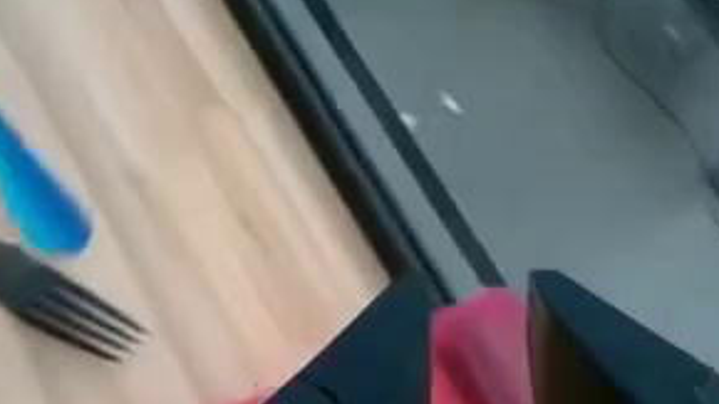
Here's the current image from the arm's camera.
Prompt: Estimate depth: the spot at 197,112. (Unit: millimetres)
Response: Close to 427 millimetres.

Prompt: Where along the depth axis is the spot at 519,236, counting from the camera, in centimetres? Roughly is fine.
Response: Looks like 186 centimetres.

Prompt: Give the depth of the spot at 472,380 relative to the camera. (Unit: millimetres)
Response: It's about 421 millimetres away.

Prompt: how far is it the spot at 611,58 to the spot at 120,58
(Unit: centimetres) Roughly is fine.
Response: Straight line: 237 centimetres.

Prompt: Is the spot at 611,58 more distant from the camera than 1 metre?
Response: yes

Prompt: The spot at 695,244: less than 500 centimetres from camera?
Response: yes

